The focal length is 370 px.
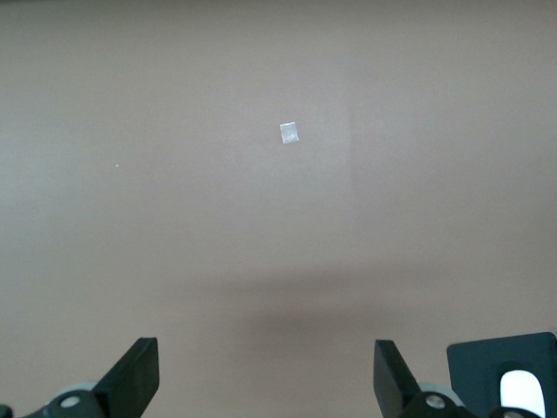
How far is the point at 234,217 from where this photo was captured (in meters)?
0.576

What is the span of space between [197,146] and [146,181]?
0.328 ft

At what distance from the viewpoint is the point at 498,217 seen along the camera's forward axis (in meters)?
0.536

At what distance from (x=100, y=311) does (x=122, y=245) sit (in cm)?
11.6

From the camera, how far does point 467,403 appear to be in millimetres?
549

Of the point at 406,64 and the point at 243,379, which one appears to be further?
the point at 243,379

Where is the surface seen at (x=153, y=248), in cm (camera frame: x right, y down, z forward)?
(-19.9, 6.3, 59.1)

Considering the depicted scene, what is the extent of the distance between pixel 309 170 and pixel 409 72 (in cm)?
20.9

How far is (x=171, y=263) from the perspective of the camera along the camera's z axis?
589 millimetres

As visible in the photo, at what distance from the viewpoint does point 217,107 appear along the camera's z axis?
571 millimetres

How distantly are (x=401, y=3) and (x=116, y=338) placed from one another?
68.5cm

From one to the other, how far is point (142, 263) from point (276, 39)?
409 millimetres

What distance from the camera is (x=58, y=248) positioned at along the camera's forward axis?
608 millimetres

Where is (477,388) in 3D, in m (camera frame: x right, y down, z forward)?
(0.304, 0.275, 0.547)

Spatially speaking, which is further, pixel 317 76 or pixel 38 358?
pixel 38 358

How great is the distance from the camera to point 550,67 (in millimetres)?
517

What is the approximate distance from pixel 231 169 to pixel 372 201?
0.730 ft

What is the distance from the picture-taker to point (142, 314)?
597 mm

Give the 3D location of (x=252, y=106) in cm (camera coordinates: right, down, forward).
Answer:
(-4.0, -15.8, 56.5)

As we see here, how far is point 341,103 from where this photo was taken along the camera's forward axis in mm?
551

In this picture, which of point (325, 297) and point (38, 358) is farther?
point (38, 358)
